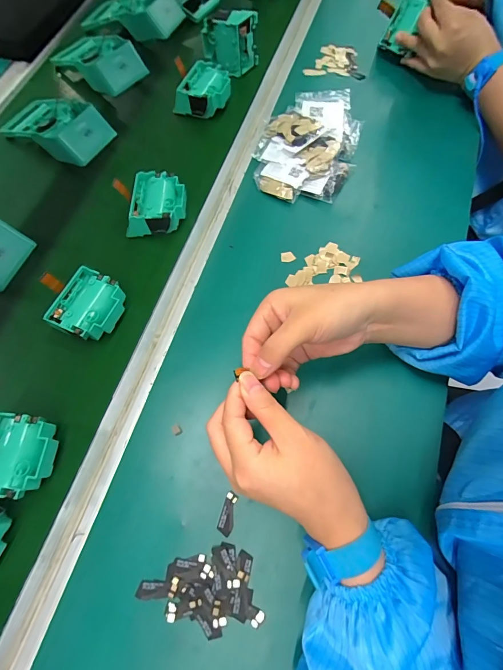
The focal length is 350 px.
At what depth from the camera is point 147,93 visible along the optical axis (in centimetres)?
58.0

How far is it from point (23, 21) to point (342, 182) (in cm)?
73.0

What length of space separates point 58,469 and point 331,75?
678 millimetres

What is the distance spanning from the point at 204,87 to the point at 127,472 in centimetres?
53.3

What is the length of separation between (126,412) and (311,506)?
0.722 feet

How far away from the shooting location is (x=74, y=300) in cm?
38.7

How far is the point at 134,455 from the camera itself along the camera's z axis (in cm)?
35.0

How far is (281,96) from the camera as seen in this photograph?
555 millimetres

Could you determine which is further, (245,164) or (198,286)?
(245,164)

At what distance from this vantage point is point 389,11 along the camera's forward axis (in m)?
0.531

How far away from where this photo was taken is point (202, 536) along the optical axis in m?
0.322

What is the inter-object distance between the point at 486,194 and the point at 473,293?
0.395 m

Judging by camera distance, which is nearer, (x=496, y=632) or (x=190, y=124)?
(x=496, y=632)

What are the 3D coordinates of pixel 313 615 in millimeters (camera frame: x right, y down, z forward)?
(46, 209, 257)

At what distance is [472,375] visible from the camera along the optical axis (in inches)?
13.11

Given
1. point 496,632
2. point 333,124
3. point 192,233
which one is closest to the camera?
point 496,632

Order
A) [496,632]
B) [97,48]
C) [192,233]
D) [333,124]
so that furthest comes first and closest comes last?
[97,48] > [333,124] > [192,233] > [496,632]

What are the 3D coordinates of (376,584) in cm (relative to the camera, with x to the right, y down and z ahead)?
(8.7, 17.2, 23.9)

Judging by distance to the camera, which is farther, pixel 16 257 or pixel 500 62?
pixel 500 62

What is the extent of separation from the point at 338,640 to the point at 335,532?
0.226 ft

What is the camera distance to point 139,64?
1.756 feet

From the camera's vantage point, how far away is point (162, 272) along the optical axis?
0.446m

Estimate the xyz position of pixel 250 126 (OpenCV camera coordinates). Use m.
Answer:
(-0.001, -0.313, 0.521)
